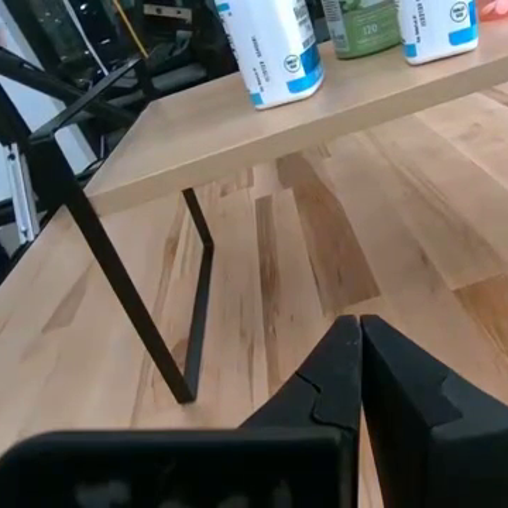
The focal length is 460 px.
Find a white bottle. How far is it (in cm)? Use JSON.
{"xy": [270, 28], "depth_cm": 22.2}
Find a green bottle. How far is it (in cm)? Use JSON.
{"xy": [363, 27], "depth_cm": 27.3}
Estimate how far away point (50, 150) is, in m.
0.196
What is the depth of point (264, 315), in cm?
34.0
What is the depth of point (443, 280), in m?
0.315
